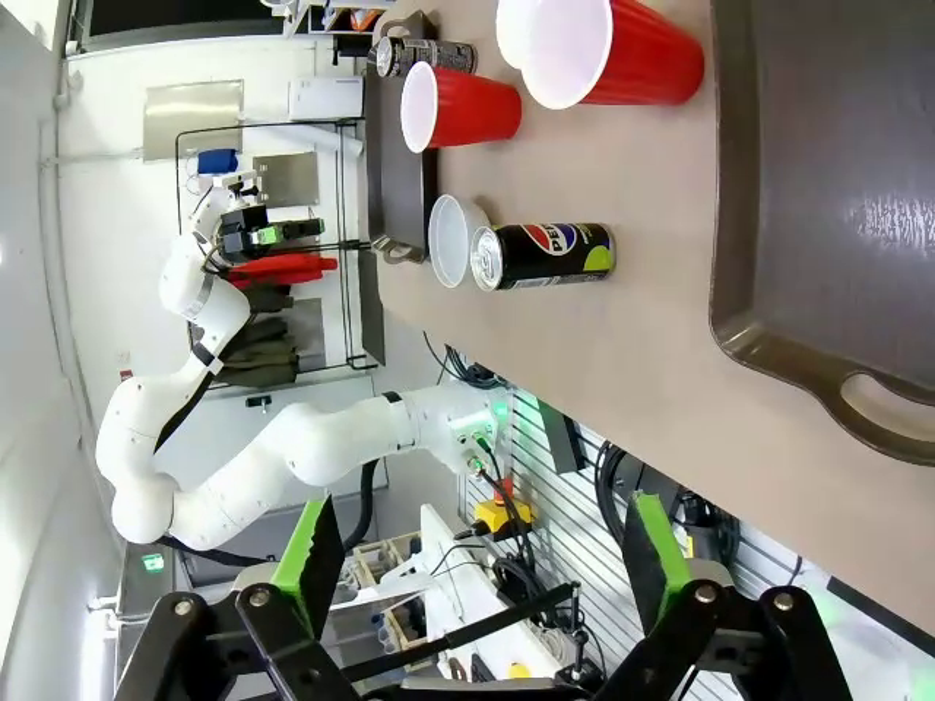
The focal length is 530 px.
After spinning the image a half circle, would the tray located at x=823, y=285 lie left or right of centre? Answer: left
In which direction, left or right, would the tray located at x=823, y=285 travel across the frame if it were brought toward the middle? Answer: left
